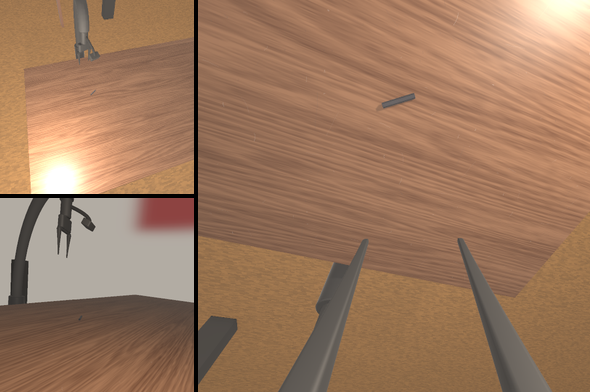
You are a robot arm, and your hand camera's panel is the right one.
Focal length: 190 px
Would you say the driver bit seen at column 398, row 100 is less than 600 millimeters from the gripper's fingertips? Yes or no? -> yes
